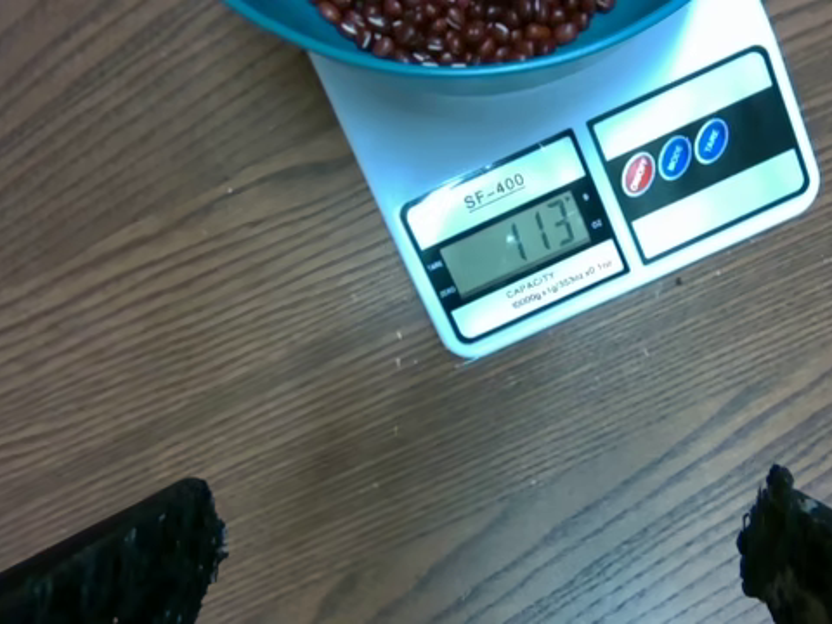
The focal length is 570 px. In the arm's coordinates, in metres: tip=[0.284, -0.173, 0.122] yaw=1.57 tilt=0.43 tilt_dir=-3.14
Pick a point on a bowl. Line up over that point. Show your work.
Bowl: at (456, 49)
Spot straight below the gripper: (493, 390)
Gap right in the image ≈ -0.011 m
Gap up in the image ≈ 0.112 m
Image right, in the arm's axes = (cos(yaw), sin(yaw)) = (cos(1.57), sin(1.57)) = (0.001, 1.000)
Image up, in the arm's axes = (-sin(yaw), cos(yaw)) = (-1.000, 0.001)
Move = gap right × image right + gap up × image up = -0.011 × (0.001, 1.000) + 0.112 × (-1.000, 0.001) = (-0.112, -0.011) m
New position = tip + move = (0.284, -0.173) + (-0.112, -0.011) = (0.172, -0.184) m
Distance to move = √((-0.112)² + (-0.011)²) = 0.113 m
Lined up already (within 0.02 m)? 0.113 ≥ 0.02, so no
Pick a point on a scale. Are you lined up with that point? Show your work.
Scale: at (699, 191)
Spot straight below the gripper: (493, 390)
Gap right in the image ≈ 0.075 m
Gap up in the image ≈ 0.076 m
Image right, in the arm's axes = (cos(yaw), sin(yaw)) = (cos(1.57), sin(1.57)) = (0.001, 1.000)
Image up, in the arm's axes = (-sin(yaw), cos(yaw)) = (-1.000, 0.001)
Move = gap right × image right + gap up × image up = 0.075 × (0.001, 1.000) + 0.076 × (-1.000, 0.001) = (-0.076, 0.075) m
New position = tip + move = (0.284, -0.173) + (-0.076, 0.075) = (0.208, -0.098) m
Distance to move = √((-0.076)² + 0.075²) = 0.107 m
Lined up (within 0.02 m)? 0.107 ≥ 0.02, so no
